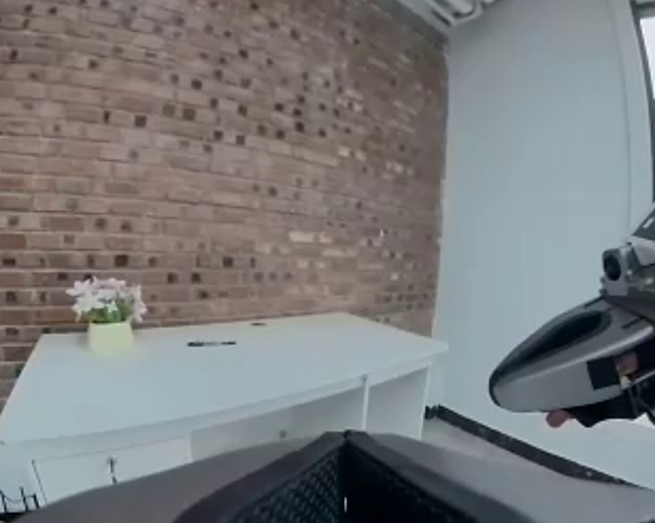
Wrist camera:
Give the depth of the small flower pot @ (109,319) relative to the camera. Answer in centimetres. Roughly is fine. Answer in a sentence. From the lens, the small flower pot @ (109,319) is about 80 cm away.
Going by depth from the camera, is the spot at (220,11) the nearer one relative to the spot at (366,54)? Yes.
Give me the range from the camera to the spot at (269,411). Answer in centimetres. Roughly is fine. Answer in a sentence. The distance from the camera to the spot at (269,411) is 67 cm.
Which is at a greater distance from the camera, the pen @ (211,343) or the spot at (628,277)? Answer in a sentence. In terms of distance to the camera, between the pen @ (211,343) and the spot at (628,277) the larger belongs to the pen @ (211,343).
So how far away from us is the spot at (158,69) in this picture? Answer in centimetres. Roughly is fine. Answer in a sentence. Measured from the camera, the spot at (158,69) is 101 cm away.
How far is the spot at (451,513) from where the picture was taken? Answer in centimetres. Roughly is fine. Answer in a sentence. In camera coordinates, the spot at (451,513) has a depth of 6 cm.
